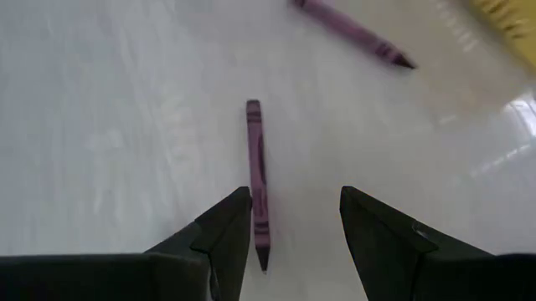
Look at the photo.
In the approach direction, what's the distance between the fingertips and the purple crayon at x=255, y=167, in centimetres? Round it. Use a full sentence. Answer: To be level with the purple crayon at x=255, y=167, the gripper must still advance 4cm.
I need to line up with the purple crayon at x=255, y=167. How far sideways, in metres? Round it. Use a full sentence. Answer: The left/right gap between the gripper fingers and the purple crayon at x=255, y=167 measures 0.02m to the left.
